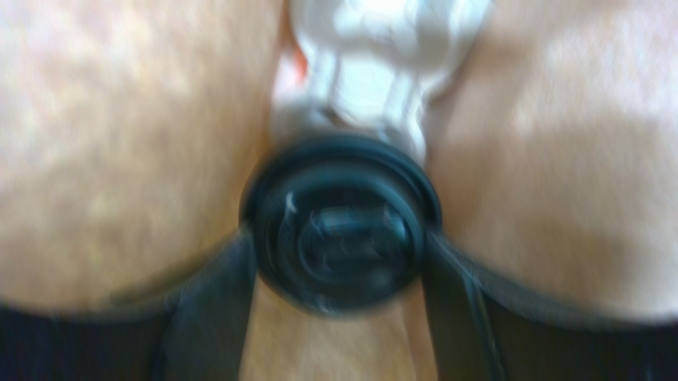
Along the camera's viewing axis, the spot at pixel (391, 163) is 5.4 inches out.
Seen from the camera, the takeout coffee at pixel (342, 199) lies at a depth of 5.2 inches.
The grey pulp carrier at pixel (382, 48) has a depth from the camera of 8.1 inches.
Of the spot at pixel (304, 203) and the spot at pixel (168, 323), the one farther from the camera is the spot at pixel (304, 203).
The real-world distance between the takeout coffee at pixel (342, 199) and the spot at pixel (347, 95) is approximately 4.1 inches.
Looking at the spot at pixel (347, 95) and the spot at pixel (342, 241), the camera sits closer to the spot at pixel (342, 241).
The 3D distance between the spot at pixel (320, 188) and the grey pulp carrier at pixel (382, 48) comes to 4.7 inches.
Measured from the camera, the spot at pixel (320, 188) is 5.1 inches away.
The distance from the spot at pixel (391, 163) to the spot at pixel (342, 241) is 1.4 inches.
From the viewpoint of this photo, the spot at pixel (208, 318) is 3.3 inches away.
